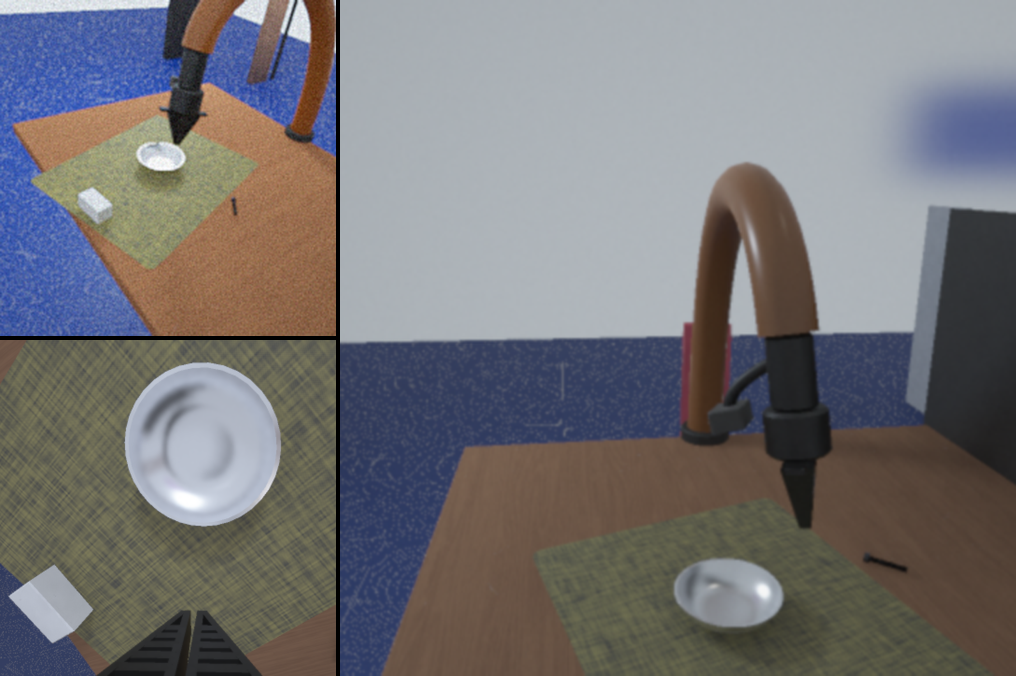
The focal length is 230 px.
The Euclidean distance from the block located at <53, 604> to the surface at <271, 469> measures 9.7 inches.
In this image, the depth of the block located at <53, 604> is roughly 10.0 inches.
Seen from the camera, the bowl located at <203, 443> lies at a depth of 7.4 inches.
From the lens, the surface at <244, 404> is about 6.4 inches away.
The direct distance between the bowl located at <203, 443> and the surface at <335, 347> works out to 4.6 inches.
A string stretched from the surface at <205, 572> to the surface at <244, 404> would measure 6.2 inches.
Relative to the camera, the surface at <197, 390> sits at a depth of 6.8 inches.
The distance from the camera to the surface at <255, 630> is 9.0 inches.
